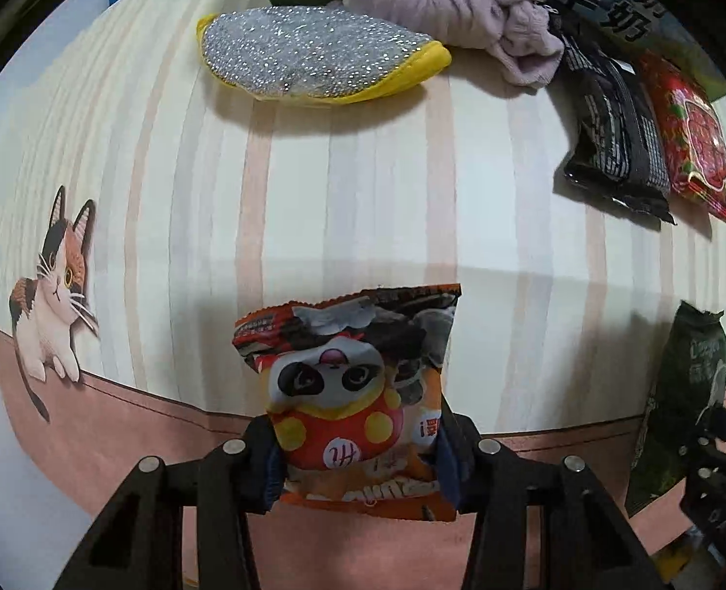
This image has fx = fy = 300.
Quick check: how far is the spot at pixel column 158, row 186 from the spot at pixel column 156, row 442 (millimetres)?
191 mm
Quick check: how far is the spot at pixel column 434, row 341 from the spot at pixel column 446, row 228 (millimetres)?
79 mm
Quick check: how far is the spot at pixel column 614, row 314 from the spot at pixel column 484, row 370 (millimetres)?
97 mm
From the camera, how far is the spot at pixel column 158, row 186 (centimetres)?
15.8 cm
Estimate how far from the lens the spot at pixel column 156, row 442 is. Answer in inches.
6.7 in
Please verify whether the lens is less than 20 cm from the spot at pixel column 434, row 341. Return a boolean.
true
